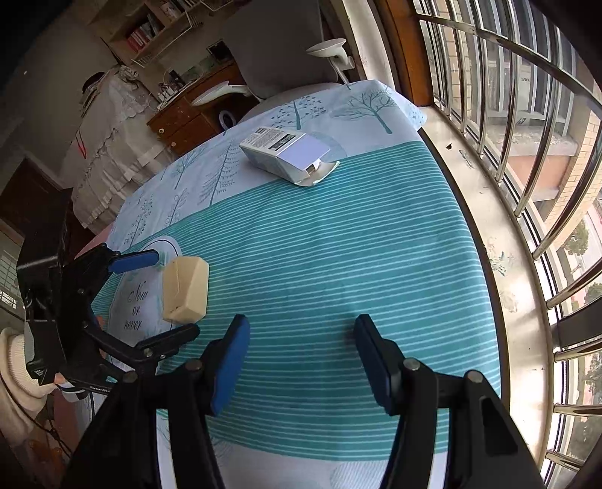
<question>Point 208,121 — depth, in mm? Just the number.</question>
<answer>1051</answer>
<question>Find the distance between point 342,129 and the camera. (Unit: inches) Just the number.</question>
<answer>8.6</answer>
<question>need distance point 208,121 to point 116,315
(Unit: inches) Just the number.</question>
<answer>47.3</answer>
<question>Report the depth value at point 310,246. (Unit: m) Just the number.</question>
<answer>0.164</answer>
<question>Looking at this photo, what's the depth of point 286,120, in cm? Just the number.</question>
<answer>27.9</answer>
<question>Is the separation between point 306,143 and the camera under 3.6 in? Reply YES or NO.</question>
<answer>NO</answer>
